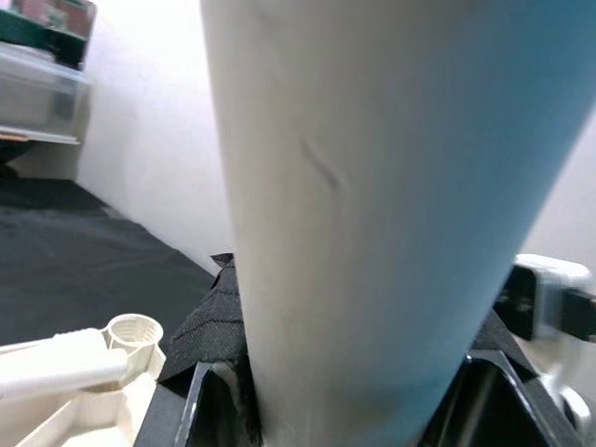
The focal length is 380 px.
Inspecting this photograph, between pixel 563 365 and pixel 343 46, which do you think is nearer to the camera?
pixel 343 46

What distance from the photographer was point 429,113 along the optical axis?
0.140ft

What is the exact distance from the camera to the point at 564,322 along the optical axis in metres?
0.197

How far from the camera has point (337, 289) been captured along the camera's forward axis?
54mm

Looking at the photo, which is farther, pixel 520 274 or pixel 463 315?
pixel 520 274

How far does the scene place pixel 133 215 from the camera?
819 millimetres

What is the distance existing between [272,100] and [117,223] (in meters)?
0.878

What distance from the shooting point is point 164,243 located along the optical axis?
796 millimetres

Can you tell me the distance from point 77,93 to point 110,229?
31.6 cm

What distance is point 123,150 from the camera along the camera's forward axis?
817 millimetres

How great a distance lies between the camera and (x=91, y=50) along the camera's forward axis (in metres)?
0.821

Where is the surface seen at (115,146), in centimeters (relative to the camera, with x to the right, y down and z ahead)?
(-40.2, -16.4, 82.3)

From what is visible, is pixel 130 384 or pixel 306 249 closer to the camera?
pixel 306 249

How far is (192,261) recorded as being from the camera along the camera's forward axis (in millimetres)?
767

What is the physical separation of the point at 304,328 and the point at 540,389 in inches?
1.58

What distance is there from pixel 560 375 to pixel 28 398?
377 mm

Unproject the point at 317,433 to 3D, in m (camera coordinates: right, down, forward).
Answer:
(0.003, 0.036, 0.063)

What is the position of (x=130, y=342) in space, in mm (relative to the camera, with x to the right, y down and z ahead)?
(-185, 134, 414)

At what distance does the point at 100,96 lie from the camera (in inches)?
32.45

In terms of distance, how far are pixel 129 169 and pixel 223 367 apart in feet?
2.772

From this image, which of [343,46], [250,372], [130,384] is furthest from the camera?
[130,384]

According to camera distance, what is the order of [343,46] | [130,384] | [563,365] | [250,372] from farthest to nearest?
[130,384] > [563,365] > [250,372] > [343,46]

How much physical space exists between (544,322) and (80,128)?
935mm
